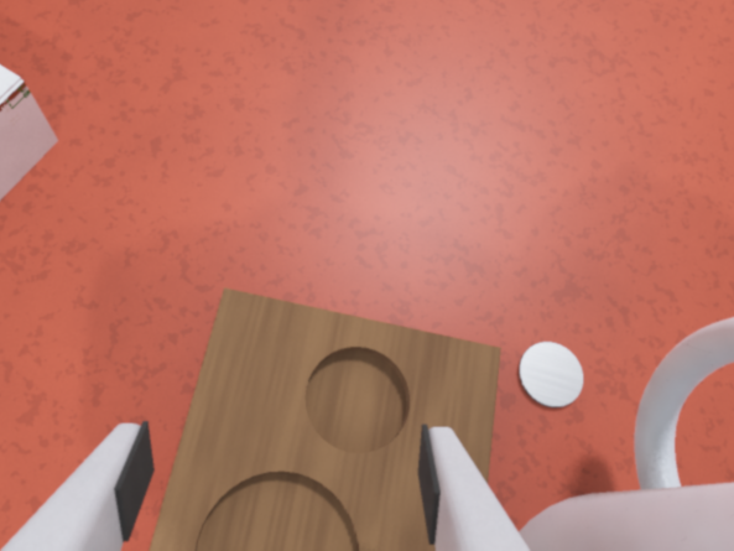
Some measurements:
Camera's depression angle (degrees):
68°
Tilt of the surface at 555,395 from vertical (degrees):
90°
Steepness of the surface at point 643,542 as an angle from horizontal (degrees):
90°
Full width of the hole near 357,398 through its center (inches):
1.2 in
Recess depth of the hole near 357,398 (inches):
0.2 in
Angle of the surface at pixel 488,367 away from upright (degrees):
90°
